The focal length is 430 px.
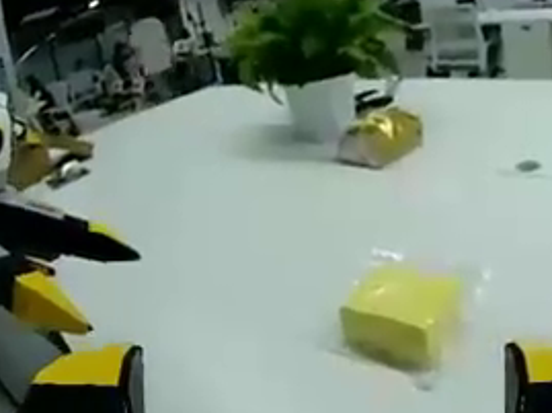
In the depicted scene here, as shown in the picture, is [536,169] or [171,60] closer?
[536,169]

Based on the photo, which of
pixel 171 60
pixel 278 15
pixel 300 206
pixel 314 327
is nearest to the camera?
pixel 314 327

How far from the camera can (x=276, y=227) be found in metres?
0.602

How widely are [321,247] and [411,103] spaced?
65.8 centimetres

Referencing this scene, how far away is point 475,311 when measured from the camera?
354 mm

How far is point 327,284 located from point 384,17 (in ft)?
1.993

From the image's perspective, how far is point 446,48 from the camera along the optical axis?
3.283 meters

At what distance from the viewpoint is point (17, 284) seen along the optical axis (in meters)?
0.217

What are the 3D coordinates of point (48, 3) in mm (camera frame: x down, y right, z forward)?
(-2696, -3268, 4964)

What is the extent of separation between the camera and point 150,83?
519.6 centimetres

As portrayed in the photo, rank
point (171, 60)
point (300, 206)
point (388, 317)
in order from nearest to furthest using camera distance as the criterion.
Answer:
point (388, 317) < point (300, 206) < point (171, 60)

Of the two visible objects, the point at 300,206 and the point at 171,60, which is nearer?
the point at 300,206

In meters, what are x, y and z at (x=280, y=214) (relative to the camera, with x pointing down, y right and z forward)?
(0.012, 0.006, 0.635)

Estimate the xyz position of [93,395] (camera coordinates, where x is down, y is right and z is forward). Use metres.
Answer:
(0.044, -0.042, 0.087)

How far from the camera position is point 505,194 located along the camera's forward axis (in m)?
0.521

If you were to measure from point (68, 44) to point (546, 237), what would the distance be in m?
6.199

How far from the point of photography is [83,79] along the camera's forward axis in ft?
16.958

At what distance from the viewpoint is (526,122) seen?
2.411 feet

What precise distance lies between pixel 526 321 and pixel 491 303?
0.042 m

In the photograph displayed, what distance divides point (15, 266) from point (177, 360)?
210 millimetres

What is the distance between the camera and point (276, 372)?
355 mm

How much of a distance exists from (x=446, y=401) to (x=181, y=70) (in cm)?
544.5

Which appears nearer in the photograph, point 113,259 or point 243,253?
point 113,259
